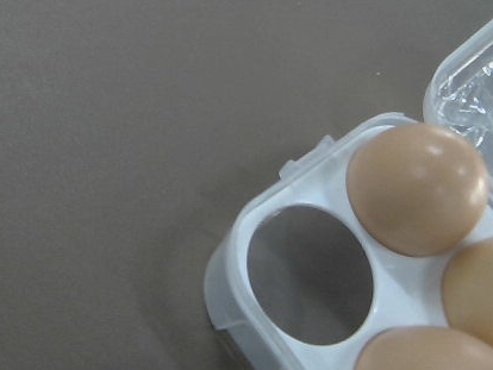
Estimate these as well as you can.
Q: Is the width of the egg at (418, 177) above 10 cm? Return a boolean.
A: False
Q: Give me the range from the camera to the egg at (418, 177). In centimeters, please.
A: 16.3 cm.
